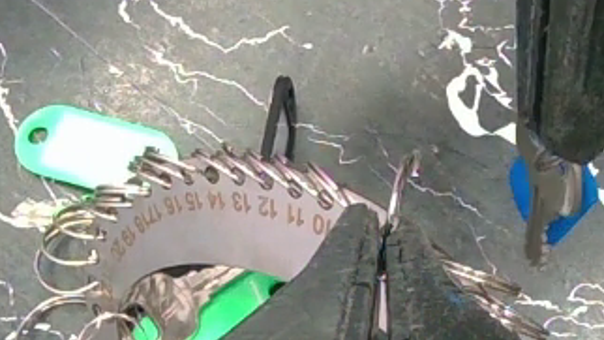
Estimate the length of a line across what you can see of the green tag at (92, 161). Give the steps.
Actual size ≈ 2.2 cm
Edge pixels: (85, 188), (105, 116)
Size in the image = √((105 - 85)² + (188 - 116)²) = 75 px
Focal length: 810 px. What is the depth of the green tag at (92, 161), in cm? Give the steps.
Distance from the camera = focal length · actual size / size in the image = 810 · 2.2 / 75 = 23.8 cm
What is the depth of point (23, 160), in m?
0.234
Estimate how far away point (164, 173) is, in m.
0.191
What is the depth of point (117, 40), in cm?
25.1
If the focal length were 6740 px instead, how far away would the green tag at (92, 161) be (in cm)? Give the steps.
Distance from the camera = focal length · actual size / size in the image = 6740 · 2.2 / 75 = 197.7 cm
